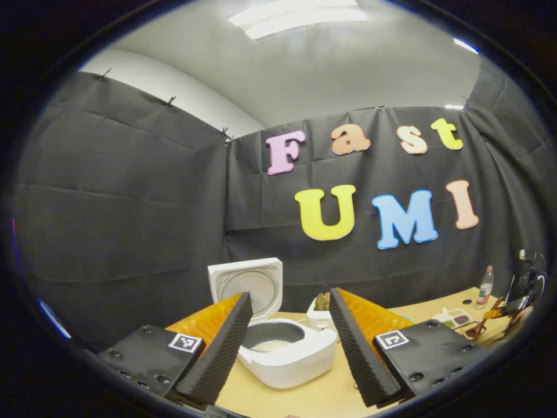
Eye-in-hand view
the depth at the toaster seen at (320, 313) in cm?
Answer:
Roughly 58 centimetres
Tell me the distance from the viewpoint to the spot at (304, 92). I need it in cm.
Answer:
Roughly 229 centimetres
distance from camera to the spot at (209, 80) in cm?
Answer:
Roughly 203 centimetres
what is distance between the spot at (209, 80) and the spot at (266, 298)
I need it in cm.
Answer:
Roughly 314 centimetres
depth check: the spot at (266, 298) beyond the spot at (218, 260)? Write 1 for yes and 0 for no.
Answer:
0
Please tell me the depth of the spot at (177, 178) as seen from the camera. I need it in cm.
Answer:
Roughly 101 centimetres
